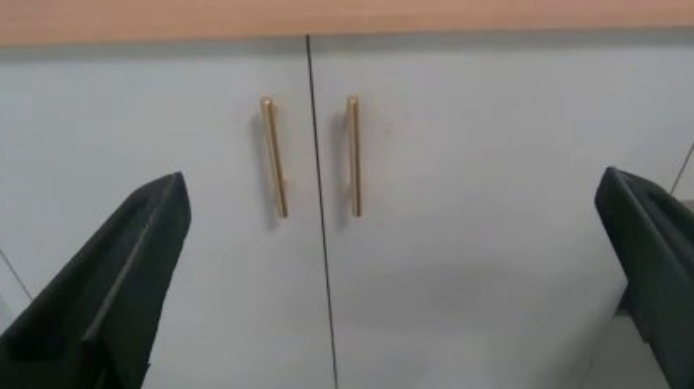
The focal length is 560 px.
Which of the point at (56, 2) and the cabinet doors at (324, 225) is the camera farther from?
cabinet doors at (324, 225)
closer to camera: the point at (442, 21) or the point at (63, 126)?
point at (442, 21)
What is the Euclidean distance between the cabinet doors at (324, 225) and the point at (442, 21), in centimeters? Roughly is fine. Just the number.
29
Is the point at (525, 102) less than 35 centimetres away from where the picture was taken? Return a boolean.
false
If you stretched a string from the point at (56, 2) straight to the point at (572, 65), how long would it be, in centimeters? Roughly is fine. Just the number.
48
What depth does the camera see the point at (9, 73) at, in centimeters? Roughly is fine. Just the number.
52
